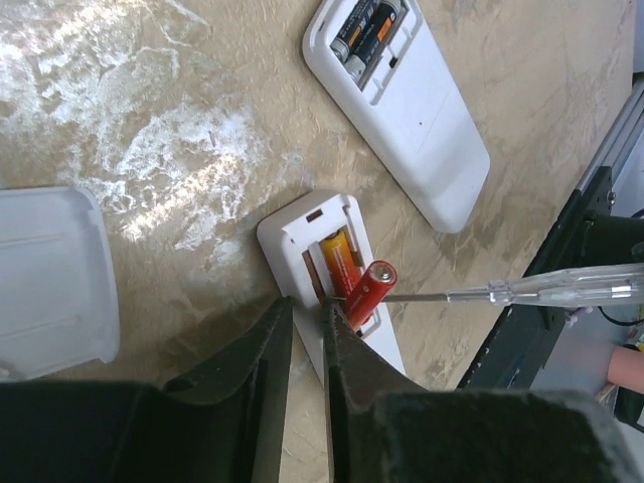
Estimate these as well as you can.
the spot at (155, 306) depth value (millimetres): 123
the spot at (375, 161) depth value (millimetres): 183
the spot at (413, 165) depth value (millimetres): 176
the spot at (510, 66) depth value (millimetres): 261
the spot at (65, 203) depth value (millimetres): 100
